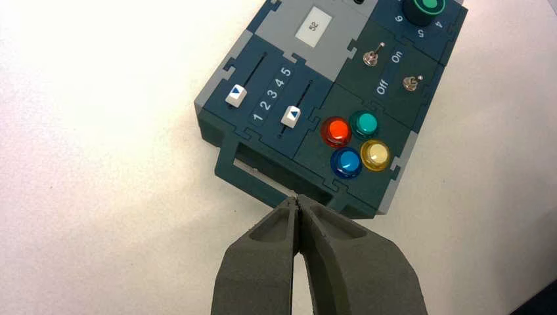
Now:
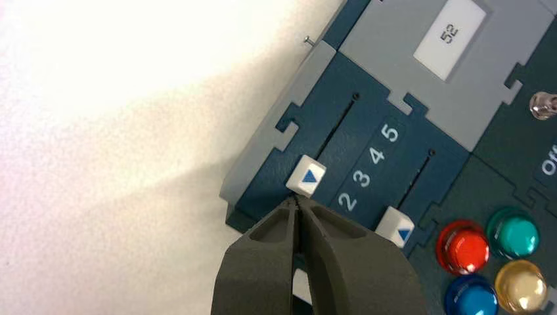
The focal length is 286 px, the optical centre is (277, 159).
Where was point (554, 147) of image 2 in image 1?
[382, 80]
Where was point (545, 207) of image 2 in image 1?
[383, 111]
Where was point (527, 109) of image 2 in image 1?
[362, 61]
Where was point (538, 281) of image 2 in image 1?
[382, 147]
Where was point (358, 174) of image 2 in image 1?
[270, 91]
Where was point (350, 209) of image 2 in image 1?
[267, 109]
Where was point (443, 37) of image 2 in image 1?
[310, 28]
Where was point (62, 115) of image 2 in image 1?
[95, 93]
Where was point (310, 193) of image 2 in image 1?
[240, 100]
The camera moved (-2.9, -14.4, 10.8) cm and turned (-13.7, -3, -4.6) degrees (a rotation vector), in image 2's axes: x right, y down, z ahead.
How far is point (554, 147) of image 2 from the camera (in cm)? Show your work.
Same point in image 1: (382, 80)
Lens distortion: small
With the camera's turn undone = (382, 80) rotated by (13.7, 3, 4.6) degrees = (421, 8)
Parallax in y = 8 - 147 = -139 px
Pixels from centre = 8 - 159 = -151 px
Depth = (focal length * move down - pixels from centre * move ahead) / parallax = (286 * (-14.4) - (-151) * 10.8) / (-139) = (-4118.4 - (-1630.8)) / (-139) = -2487.6 / (-139) = 17.9 cm
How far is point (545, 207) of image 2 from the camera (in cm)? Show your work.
Same point in image 1: (383, 111)
Lens distortion: small
With the camera's turn undone = (383, 111) rotated by (13.7, 3, 4.6) degrees = (415, 45)
Parallax in y = 45 - 207 = -162 px
Pixels from centre = 45 - 159 = -114 px
Depth = (focal length * move down - pixels from centre * move ahead) / parallax = (286 * (-14.4) - (-114) * 10.8) / (-162) = (-4118.4 - (-1231.2)) / (-162) = -2887.2 / (-162) = 17.8 cm
